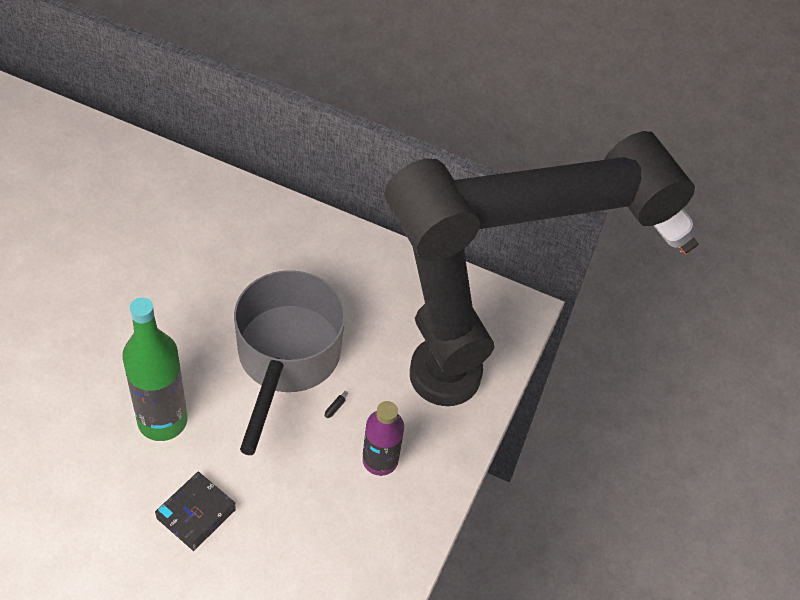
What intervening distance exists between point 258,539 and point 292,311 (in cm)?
39.8

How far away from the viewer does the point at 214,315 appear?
1835mm

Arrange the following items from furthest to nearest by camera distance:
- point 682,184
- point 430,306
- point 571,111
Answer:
point 571,111 > point 430,306 > point 682,184

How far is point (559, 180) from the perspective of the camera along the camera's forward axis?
144.4cm

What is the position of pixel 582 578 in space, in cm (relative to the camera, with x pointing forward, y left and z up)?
(251.8, -40.8, -62.2)

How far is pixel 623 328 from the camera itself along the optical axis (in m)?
2.922

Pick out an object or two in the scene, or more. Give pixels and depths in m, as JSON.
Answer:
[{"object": "bottle", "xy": [154, 376], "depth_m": 1.547}, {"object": "pot", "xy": [286, 332], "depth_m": 1.822}]

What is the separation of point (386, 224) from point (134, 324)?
0.718 metres

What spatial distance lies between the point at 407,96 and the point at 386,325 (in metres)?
1.629

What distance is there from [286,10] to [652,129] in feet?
3.893

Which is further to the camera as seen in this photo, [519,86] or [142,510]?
[519,86]

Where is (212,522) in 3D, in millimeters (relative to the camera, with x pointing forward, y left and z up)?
(1600, 266, -316)

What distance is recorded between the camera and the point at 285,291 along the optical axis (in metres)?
1.820

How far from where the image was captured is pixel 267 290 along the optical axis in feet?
5.913

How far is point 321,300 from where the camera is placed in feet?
5.954

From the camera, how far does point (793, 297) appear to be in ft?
9.928

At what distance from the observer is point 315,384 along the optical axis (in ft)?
5.803

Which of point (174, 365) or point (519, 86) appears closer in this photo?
point (174, 365)
